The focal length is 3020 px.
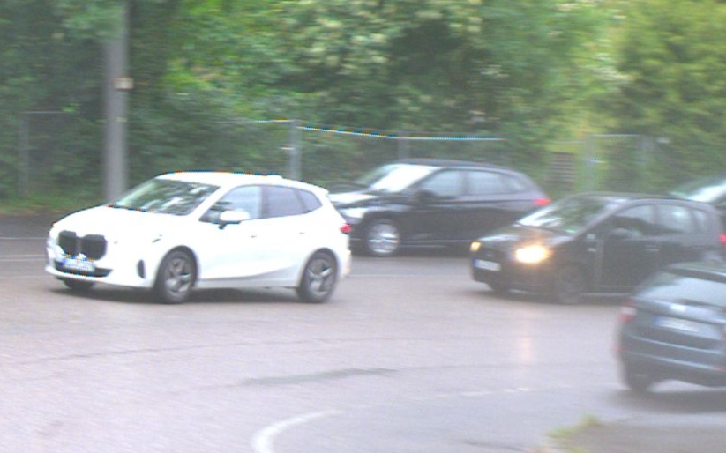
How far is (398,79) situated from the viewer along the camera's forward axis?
54280mm

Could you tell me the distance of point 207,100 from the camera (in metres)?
49.2

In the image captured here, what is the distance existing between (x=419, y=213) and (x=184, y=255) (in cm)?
1096

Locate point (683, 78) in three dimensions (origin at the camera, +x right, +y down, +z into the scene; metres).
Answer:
(5.76, -2.65, 55.02)

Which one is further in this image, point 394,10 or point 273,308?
point 394,10

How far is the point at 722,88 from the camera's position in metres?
55.2

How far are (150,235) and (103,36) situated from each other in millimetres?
12799

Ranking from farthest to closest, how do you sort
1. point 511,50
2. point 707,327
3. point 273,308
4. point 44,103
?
point 511,50, point 44,103, point 273,308, point 707,327

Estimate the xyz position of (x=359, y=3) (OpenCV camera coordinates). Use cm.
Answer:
(-7, -401, 5485)

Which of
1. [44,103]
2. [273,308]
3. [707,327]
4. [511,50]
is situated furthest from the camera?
[511,50]

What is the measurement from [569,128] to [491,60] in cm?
297

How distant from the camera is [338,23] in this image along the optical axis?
55103 millimetres

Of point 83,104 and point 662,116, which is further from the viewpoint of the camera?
point 662,116

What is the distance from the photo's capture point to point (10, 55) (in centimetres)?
4943

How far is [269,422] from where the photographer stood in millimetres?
21615

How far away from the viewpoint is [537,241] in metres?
42.7

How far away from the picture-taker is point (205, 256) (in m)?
37.1

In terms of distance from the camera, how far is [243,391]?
24923 mm

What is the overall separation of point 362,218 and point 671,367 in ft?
26.4

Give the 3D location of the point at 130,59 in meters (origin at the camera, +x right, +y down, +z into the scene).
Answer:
(-3.77, -2.69, 48.98)

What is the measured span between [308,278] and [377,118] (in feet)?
49.1

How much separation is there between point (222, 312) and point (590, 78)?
2119cm

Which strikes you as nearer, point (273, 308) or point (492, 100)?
point (273, 308)
